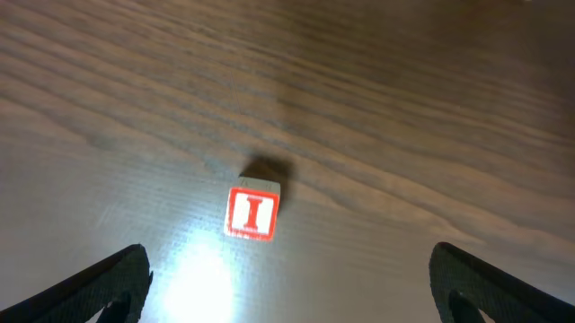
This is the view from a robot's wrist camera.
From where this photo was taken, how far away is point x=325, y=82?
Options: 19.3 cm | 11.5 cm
19.3 cm
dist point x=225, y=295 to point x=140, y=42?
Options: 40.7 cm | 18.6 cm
18.6 cm
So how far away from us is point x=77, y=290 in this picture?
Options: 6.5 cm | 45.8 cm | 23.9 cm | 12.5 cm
6.5 cm
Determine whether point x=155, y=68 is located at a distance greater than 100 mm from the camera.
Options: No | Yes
Yes
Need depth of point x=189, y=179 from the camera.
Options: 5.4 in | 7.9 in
7.9 in
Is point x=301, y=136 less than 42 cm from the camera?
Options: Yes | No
Yes
